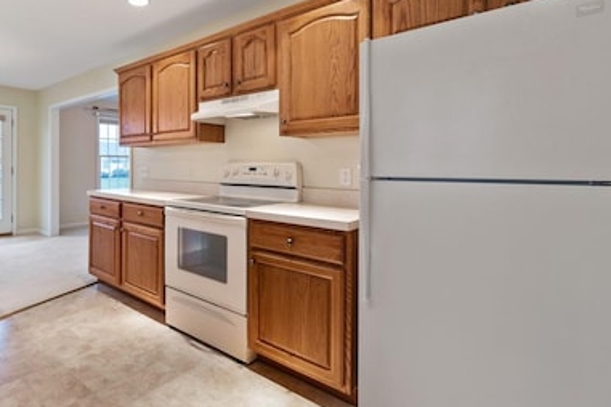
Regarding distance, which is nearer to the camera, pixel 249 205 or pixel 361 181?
pixel 361 181

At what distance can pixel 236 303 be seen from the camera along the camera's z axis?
2.33 meters

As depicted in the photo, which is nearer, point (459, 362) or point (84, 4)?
point (459, 362)

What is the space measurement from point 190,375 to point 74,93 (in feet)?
14.2

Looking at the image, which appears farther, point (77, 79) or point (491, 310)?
point (77, 79)

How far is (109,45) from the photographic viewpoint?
3.51 metres

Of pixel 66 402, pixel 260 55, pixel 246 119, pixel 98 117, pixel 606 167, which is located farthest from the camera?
pixel 98 117

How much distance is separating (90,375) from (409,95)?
2.13m

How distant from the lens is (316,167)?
2619 mm

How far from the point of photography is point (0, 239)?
200 inches

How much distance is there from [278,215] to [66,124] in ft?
18.0

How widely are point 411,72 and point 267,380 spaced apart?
1718 mm

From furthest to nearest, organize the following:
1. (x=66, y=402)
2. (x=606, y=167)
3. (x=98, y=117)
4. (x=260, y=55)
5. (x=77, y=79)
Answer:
(x=98, y=117) → (x=77, y=79) → (x=260, y=55) → (x=66, y=402) → (x=606, y=167)

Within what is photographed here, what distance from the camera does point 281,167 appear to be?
2.73 m

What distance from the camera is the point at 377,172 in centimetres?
157

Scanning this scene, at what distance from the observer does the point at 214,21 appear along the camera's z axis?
3.05m

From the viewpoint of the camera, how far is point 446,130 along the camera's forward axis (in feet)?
4.68

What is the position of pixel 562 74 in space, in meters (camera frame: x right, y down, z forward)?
(0.71, -0.39, 1.26)

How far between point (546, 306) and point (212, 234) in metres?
1.67

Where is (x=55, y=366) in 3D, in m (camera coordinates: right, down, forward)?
(-1.43, 0.92, 2.10)

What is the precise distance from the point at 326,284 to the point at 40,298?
253 cm

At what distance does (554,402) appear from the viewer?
4.53 feet

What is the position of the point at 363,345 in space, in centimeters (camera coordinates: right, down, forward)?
(20, 54, 169)
